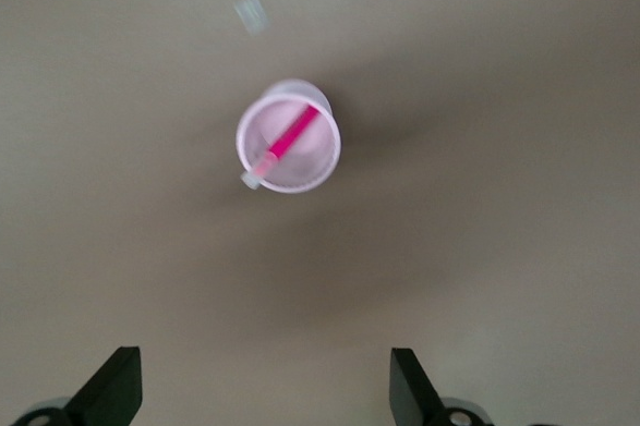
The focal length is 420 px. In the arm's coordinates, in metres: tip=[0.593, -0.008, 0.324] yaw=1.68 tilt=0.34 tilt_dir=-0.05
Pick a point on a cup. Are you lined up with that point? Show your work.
Cup: at (315, 161)
Where the gripper would land: (299, 140)
Error right in the image ≈ 0.016 m
Error up in the image ≈ -0.019 m
Image right, in the arm's axes = (cos(yaw), sin(yaw)) = (cos(1.68), sin(1.68)) = (-0.109, 0.994)
Image up, in the arm's axes = (-sin(yaw), cos(yaw)) = (-0.994, -0.109)
Move = error right * image right + error up * image up = 0.016 * (-0.109, 0.994) + (-0.019) * (-0.994, -0.109) = (0.017, 0.018) m
Goal = tip + move = (0.593, -0.008) + (0.017, 0.018) = (0.610, 0.010) m
Distance to move = sqrt(0.017^2 + 0.018^2) = 0.025 m
Lined up (within 0.02 m)? 0.025 >= 0.02, so no
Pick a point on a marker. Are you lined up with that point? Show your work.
Marker: at (289, 137)
Where the gripper would land: (299, 140)
Error right in the image ≈ -0.008 m
Error up in the image ≈ 0.010 m
Image right, in the arm's axes = (cos(yaw), sin(yaw)) = (cos(1.68), sin(1.68)) = (-0.109, 0.994)
Image up, in the arm's axes = (-sin(yaw), cos(yaw)) = (-0.994, -0.109)
Move = error right * image right + error up * image up = -0.008 * (-0.109, 0.994) + 0.010 * (-0.994, -0.109) = (-0.009, -0.009) m
Goal = tip + move = (0.593, -0.008) + (-0.009, -0.009) = (0.584, -0.017) m
Distance to move = sqrt((-0.009)^2 + (-0.009)^2) = 0.013 m
Lined up (within 0.02 m)? 0.013 < 0.02, so yes
